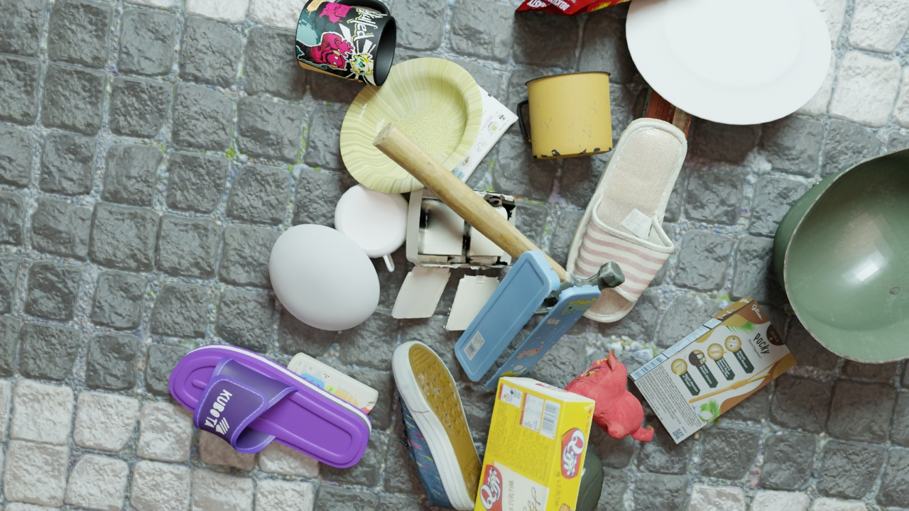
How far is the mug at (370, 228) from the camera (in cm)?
81.3
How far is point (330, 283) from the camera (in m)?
0.78
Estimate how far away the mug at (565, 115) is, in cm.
79.6
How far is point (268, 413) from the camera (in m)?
0.77
